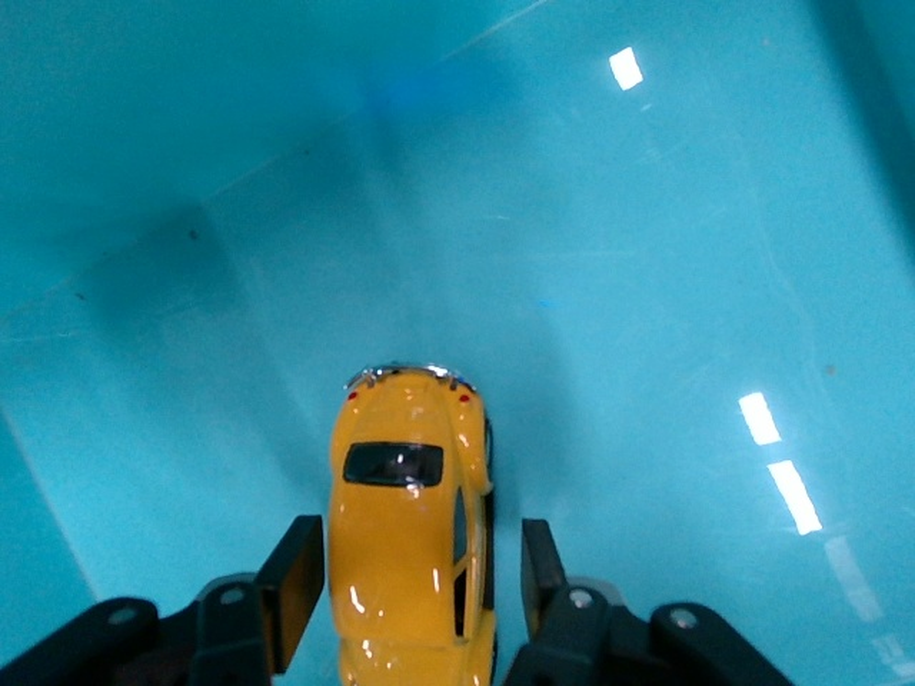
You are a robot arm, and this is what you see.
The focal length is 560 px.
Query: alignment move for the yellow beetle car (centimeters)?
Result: Left: 0.2 cm, up: 3.7 cm.
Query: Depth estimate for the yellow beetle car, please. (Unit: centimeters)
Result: Approx. 14.1 cm.
